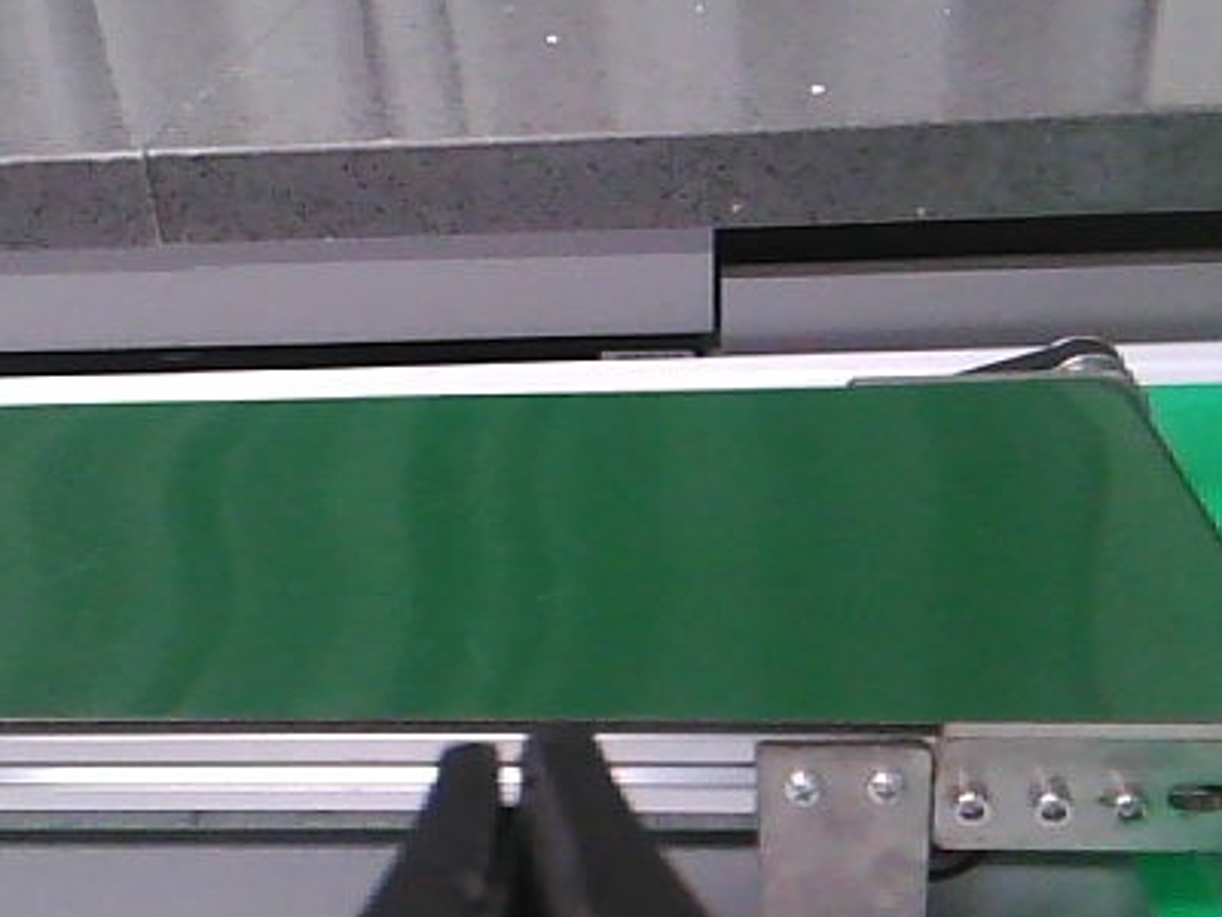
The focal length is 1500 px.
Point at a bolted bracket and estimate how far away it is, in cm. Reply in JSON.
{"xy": [841, 802], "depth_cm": 29.7}
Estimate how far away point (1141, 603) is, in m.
0.322
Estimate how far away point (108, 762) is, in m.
0.312
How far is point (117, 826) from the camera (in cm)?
32.4
